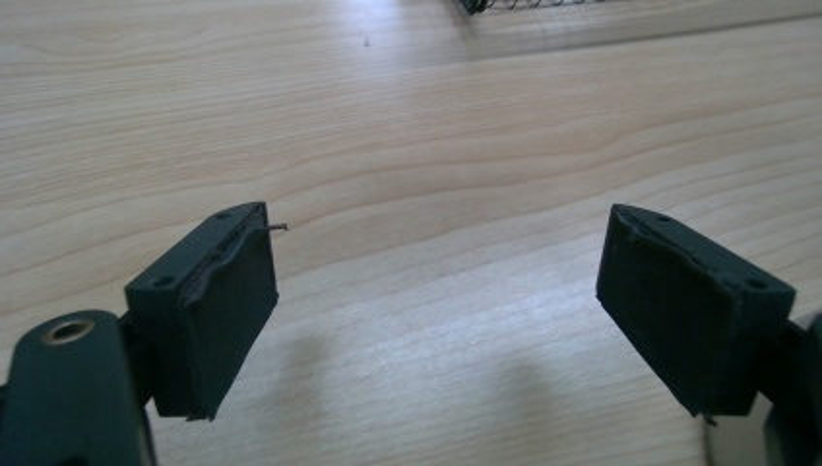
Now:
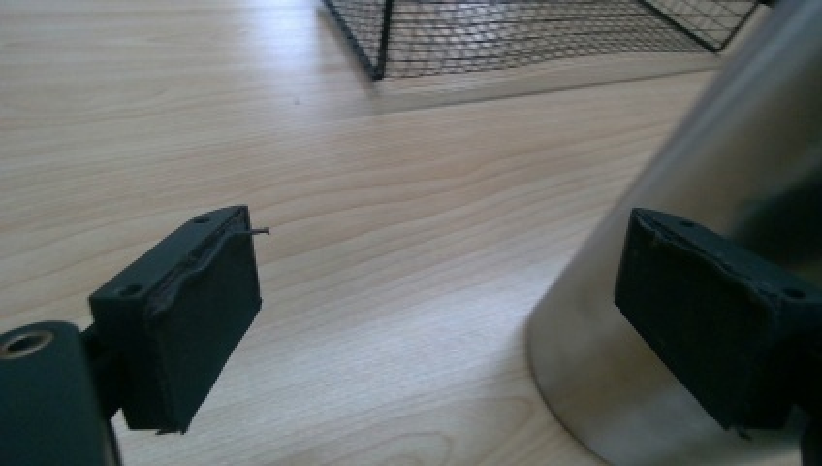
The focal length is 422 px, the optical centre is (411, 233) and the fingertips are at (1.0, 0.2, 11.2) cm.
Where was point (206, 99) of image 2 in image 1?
[254, 40]
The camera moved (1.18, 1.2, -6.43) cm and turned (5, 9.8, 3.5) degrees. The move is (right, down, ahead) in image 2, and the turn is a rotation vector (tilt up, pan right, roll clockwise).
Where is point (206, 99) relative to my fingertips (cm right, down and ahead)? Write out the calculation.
Match in image 1: (254, 40)
Lens distortion: small
Corrected for the turn = (254, 40) rotated by (-5, -9.8, -3.5) degrees = (162, 81)
Disparity in x = 162 − 206 = -44 px
Pixels from centre = 162 − 411 = -249 px
Depth = (focal length × move right − pixels from centre × move ahead) ÷ disparity = (422 × 1.18 − (-249) × (-6.43)) ÷ (-44) = (497.96 − 1601.07) ÷ (-44) = -1103.11 ÷ (-44) = 25.1 cm
Right of the camera = (x − centre x) × depth ÷ focal length = (206 − 411) × 25.1 ÷ 422 = -12.2 cm
Down from the camera = (y − centre y) × depth ÷ focal length = (99 − 233) × 25.1 ÷ 422 = -8.0 cm
From the fingertips = (right, down, depth) − fingertips = (-12.2, -8.0, 25.1) − (1.0, 0.2, 11.2) = (-13.2, -8.2, 13.9) cm
Between the fingers? no
